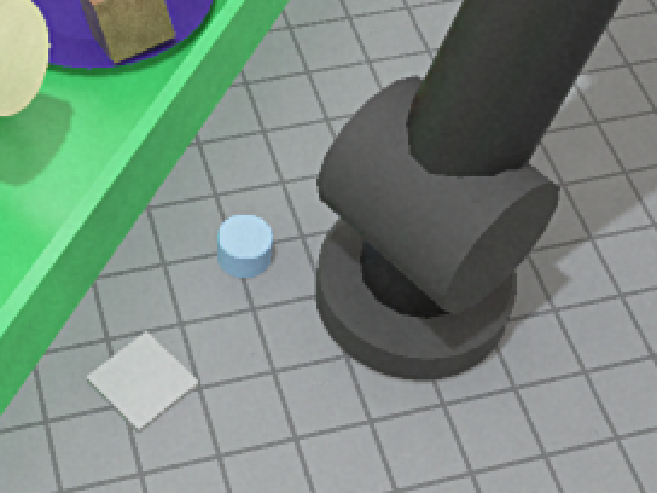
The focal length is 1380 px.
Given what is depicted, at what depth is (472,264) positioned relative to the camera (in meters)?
0.80

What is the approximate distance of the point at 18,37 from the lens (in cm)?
85.6

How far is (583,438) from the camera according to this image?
0.89 m

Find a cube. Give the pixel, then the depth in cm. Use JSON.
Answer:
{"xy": [124, 8], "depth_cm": 98.5}

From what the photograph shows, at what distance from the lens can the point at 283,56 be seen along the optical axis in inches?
41.61

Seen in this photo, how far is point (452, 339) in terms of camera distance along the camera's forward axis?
2.884ft
